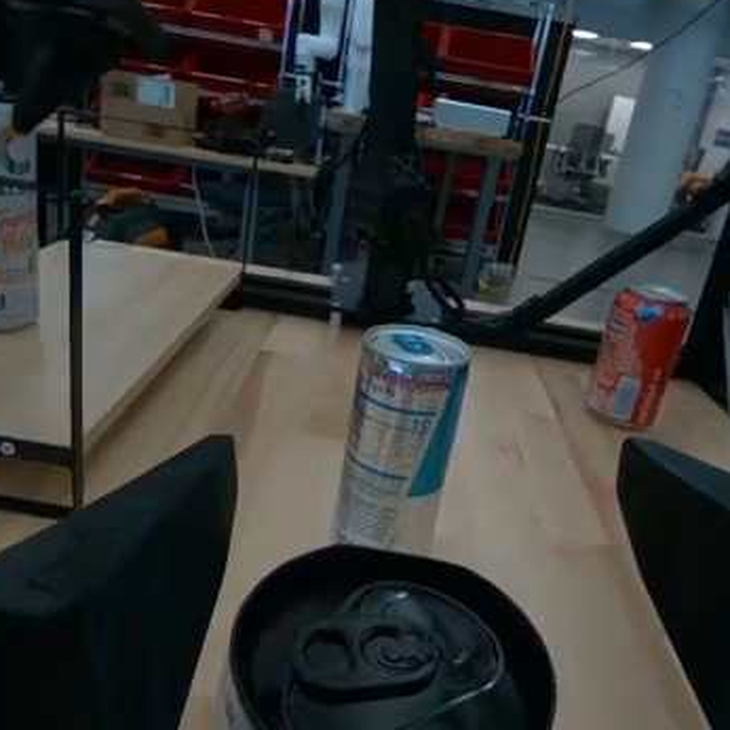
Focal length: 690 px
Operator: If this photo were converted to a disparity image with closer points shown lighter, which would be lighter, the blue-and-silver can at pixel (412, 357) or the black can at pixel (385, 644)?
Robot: the black can
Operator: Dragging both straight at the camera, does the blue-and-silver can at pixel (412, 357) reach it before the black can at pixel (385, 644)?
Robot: no
